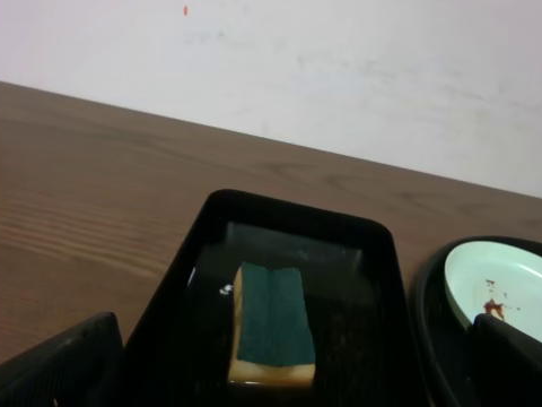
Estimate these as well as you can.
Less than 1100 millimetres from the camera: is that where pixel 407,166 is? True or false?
True.
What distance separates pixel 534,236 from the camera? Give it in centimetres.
Roughly 47.5 centimetres.
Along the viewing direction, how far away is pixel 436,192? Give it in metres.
Roughly 0.536 metres.
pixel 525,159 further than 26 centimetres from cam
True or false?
True.
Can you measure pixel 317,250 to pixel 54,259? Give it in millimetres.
Roughly 235 millimetres.
